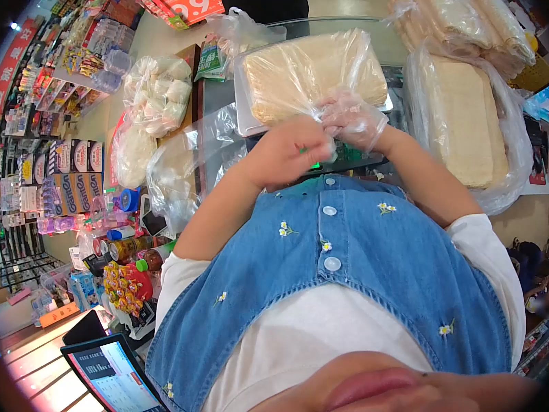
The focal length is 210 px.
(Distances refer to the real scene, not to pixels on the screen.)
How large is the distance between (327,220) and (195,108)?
0.568m

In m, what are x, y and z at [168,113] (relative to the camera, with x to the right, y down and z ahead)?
(-0.306, -0.264, 0.508)

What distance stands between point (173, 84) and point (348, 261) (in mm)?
620

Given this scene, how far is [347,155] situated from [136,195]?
66.4 centimetres

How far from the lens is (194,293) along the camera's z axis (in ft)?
0.706

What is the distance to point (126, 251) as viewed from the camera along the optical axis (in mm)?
545

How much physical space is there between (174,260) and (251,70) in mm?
387

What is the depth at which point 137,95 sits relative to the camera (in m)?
0.471

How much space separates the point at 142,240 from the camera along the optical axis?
2.080 feet

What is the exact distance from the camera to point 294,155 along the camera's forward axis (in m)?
0.256

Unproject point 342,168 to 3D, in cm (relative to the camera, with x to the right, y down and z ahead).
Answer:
(16.3, -9.0, 48.3)

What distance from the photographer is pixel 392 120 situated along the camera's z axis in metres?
0.522

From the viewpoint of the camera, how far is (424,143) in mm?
381

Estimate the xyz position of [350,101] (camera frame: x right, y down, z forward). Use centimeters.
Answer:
(12.4, -17.2, 29.8)

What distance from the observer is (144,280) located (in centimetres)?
47.8

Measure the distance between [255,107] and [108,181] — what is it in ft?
2.637

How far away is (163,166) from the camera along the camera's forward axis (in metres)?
0.612
